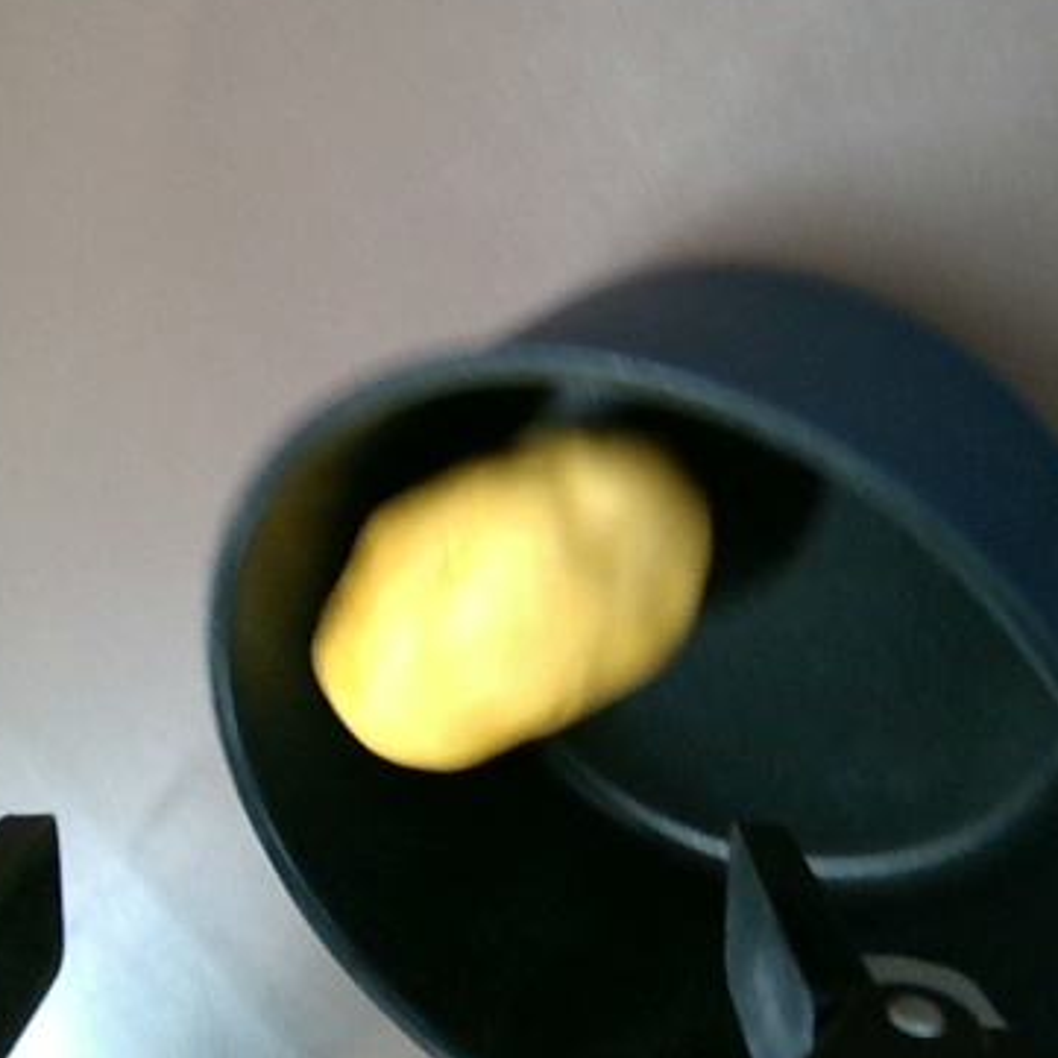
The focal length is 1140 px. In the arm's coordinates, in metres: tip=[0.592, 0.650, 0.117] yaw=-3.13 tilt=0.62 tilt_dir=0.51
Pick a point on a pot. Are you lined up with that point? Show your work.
Pot: at (942, 608)
Where the gripper would land, going straight down: (595, 637)
Error right in the image ≈ 0.054 m
Error up in the image ≈ -0.007 m (measured parallel to the ground, though from here the point appears above the landing spot)
Image right, in the arm's axes = (cos(yaw), sin(yaw)) = (cos(-3.13), sin(-3.13)) = (-1.000, -0.012)
Image up, in the arm's axes = (-sin(yaw), cos(yaw)) = (0.012, -1.000)
Move = error right × image right + error up × image up = 0.054 × (-1.000, -0.012) + (-0.007) × (0.012, -1.000) = (-0.054, 0.006) m
New position = tip + move = (0.592, 0.650) + (-0.054, 0.006) = (0.538, 0.656) m
Distance to move = √((-0.054)² + 0.006²) = 0.054 m
Lined up (within 0.02 m)? 0.054 ≥ 0.02, so no
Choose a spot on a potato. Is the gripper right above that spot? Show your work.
Potato: at (517, 593)
Where the gripper would land, going straight down: (595, 637)
Error right in the image ≈ -0.012 m
Error up in the image ≈ 0.009 m
Image right, in the arm's axes = (cos(yaw), sin(yaw)) = (cos(-3.13), sin(-3.13)) = (-1.000, -0.012)
Image up, in the arm's axes = (-sin(yaw), cos(yaw)) = (0.012, -1.000)
Move = error right × image right + error up × image up = -0.012 × (-1.000, -0.012) + 0.009 × (0.012, -1.000) = (0.012, -0.009) m
New position = tip + move = (0.592, 0.650) + (0.012, -0.009) = (0.604, 0.641) m
Distance to move = √(0.012² + (-0.009)²) = 0.015 m
Lined up (within 0.02 m)? 0.015 < 0.02, so yes
